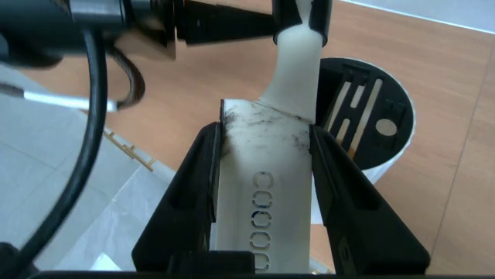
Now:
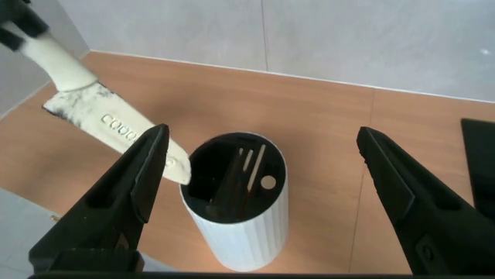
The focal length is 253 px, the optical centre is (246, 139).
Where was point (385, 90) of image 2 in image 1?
out of view
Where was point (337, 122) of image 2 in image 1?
[438, 74]
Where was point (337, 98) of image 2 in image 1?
[443, 43]
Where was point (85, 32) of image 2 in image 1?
out of view
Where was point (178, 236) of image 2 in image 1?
hidden
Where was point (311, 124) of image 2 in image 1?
[403, 72]
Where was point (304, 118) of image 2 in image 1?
[394, 64]
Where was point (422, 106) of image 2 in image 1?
out of view
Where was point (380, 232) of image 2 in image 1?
[482, 212]
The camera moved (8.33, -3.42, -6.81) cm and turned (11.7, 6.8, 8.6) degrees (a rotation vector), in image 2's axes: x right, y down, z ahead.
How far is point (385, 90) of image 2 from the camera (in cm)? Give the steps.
Same point in image 1: out of view, so can't triangulate
Depth: about 68.6 cm
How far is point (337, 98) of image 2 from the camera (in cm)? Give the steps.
Same point in image 1: (443, 43)
Lens distortion: small
With the camera's turn undone = (443, 43) rotated by (-11.7, -6.8, -8.6) degrees = (379, 81)
Parallax in x = 379 - 337 = 42 px
Pixels from centre = 379 - 246 = 133 px
Depth = (focal length * move right - pixels from centre * move ahead) / parallax = (253 * 8.33 - 133 * (-6.81)) / 42 = (2107.49 - (-905.73)) / 42 = 3013.22 / 42 = 71.7 cm
